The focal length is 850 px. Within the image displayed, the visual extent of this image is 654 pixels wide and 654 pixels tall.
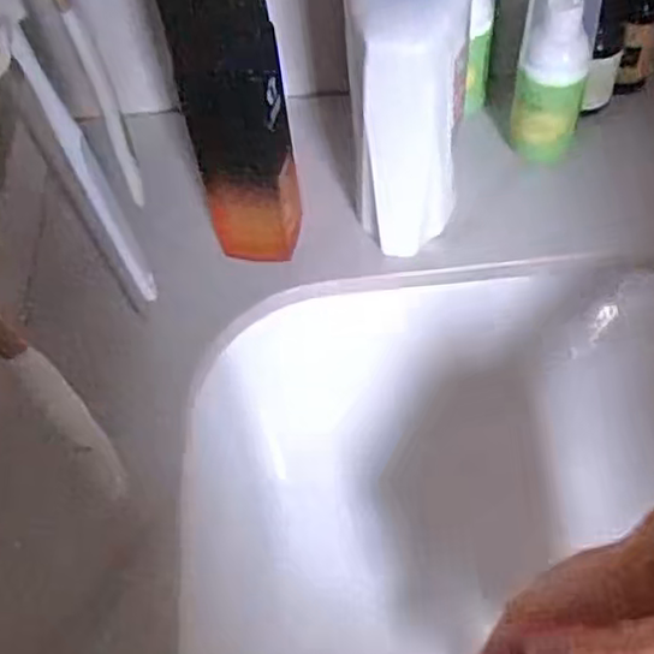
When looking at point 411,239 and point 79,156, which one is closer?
point 79,156

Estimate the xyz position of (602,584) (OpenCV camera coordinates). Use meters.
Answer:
(0.109, 0.101, 0.344)

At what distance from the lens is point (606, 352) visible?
0.458 m

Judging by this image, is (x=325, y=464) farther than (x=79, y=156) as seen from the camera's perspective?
Yes

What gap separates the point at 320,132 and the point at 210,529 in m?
0.247

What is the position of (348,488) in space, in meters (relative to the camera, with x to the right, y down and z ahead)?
(0.012, 0.090, 0.485)

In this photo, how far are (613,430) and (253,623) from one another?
0.729 ft

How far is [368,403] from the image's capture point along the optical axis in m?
0.473

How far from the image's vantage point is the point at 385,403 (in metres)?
0.474

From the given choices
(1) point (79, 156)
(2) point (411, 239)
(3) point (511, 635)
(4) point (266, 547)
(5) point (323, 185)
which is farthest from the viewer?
(5) point (323, 185)

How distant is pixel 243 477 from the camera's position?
18.14 inches

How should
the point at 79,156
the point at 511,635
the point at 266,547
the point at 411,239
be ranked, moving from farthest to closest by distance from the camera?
the point at 266,547
the point at 411,239
the point at 511,635
the point at 79,156

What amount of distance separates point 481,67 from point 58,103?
26.8cm

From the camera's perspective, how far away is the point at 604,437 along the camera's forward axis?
479 mm

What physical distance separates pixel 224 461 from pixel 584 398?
0.200 metres

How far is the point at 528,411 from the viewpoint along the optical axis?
0.480 metres

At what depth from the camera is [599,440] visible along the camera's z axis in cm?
48.0

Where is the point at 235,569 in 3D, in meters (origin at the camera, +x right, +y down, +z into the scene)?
(-0.049, 0.128, 0.462)

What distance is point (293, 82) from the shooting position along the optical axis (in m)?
0.495

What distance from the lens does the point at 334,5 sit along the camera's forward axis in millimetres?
447

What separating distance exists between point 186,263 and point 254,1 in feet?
0.938

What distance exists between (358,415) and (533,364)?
9.9cm
